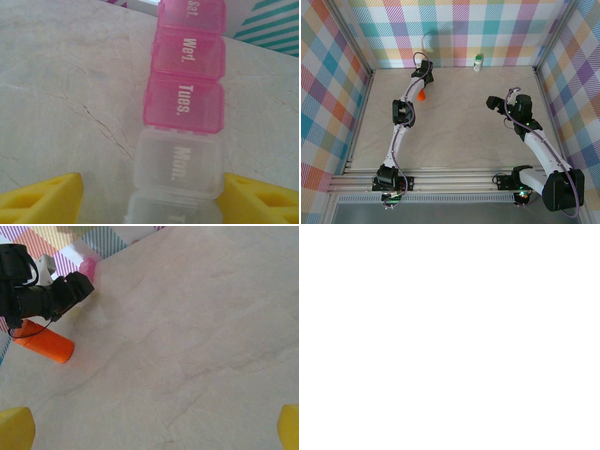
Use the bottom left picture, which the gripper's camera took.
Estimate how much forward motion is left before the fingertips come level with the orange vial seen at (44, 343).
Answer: approx. 13.7 inches
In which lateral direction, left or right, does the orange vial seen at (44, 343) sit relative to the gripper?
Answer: left
